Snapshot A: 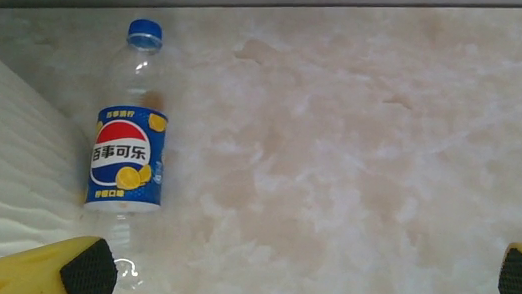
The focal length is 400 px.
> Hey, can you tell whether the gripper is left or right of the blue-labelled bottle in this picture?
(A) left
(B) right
B
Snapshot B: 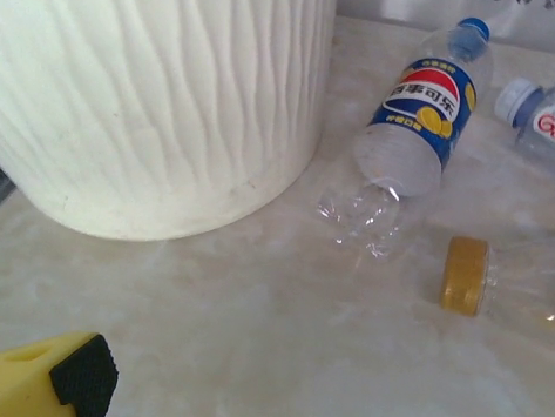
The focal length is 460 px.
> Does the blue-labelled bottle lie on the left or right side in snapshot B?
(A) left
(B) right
B
